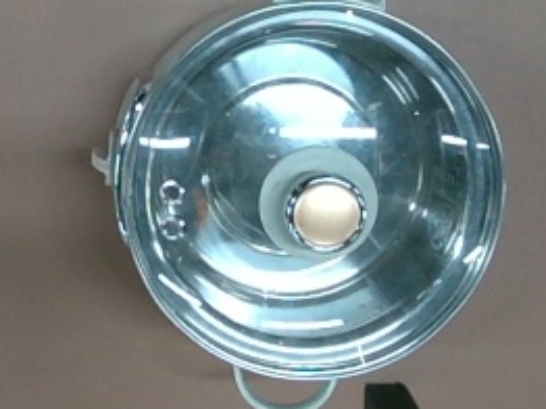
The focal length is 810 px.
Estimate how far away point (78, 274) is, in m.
0.646
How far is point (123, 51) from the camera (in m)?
0.631
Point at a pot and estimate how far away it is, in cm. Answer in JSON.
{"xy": [303, 163], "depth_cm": 47.3}
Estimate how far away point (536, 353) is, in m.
0.652
